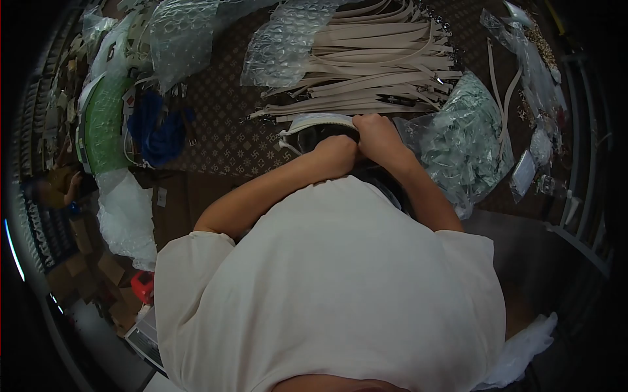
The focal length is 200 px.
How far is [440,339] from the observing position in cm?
11.4

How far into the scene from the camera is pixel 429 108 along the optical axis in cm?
41.9

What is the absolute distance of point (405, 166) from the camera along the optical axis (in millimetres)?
276

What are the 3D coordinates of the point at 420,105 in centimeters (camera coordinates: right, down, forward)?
(27.1, -23.1, 41.8)

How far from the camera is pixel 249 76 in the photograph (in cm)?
42.4

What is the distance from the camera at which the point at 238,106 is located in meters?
0.508

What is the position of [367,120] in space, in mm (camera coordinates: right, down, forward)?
(85, -121, 294)

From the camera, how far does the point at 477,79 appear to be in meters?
0.331

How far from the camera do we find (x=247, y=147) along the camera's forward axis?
535mm

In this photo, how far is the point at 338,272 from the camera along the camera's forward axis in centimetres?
15.5

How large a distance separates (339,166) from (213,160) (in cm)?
43.2

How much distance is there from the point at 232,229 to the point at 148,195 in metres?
0.748

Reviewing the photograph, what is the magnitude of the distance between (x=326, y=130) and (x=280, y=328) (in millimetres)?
337

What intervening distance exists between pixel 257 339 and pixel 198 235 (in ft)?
0.595

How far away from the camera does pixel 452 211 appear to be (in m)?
0.292

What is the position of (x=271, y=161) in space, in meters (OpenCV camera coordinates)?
(-0.113, -0.095, 0.535)
